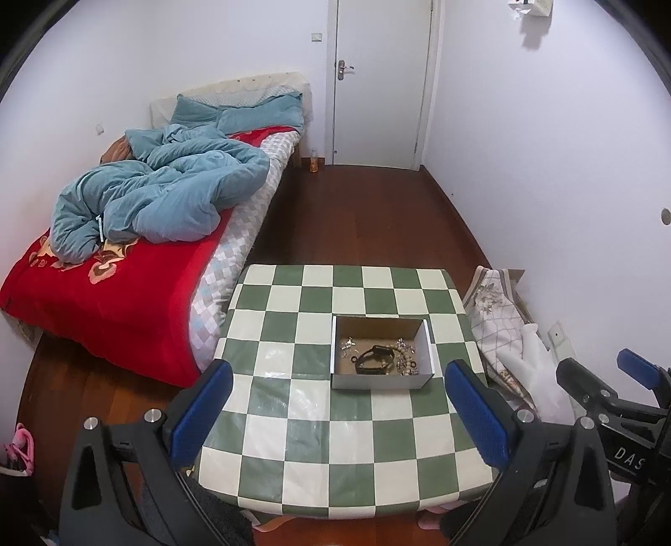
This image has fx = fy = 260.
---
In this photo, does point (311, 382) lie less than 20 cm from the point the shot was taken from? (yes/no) no
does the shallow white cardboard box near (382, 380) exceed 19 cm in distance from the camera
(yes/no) yes
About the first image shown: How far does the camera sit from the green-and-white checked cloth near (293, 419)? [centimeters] approx. 41.3 cm
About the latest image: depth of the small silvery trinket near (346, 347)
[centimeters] approx. 51.9 cm
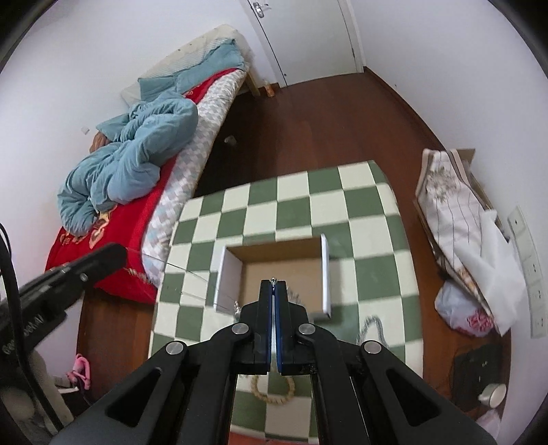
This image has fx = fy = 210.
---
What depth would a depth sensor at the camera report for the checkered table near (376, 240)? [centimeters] approx. 35.9 cm
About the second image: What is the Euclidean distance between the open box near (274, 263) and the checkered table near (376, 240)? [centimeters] approx. 20.2 cm
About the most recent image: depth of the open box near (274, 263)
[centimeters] approx. 41.0 cm
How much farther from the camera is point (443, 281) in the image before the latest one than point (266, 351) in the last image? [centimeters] 59.4 cm
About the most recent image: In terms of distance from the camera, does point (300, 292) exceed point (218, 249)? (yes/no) no
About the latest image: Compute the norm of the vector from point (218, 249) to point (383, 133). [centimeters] approx. 123.0 cm
